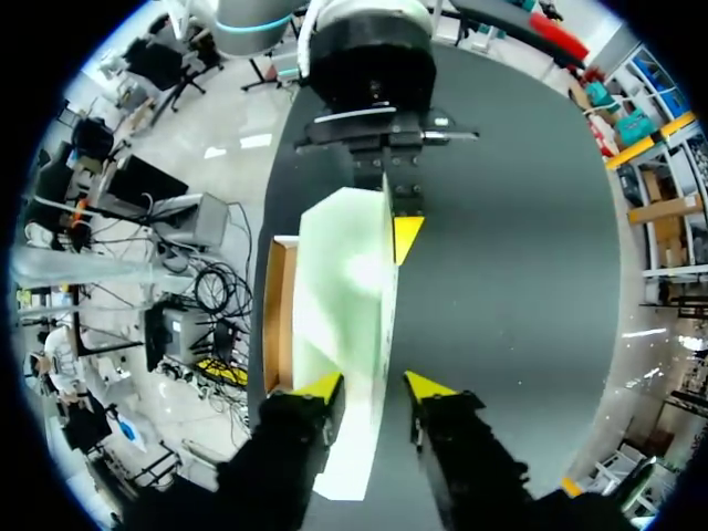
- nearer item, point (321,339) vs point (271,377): Point (321,339).
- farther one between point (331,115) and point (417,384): Point (331,115).
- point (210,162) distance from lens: 44 in.
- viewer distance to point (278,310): 11 in.
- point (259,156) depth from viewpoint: 42 in.
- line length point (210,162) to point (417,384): 66 in.
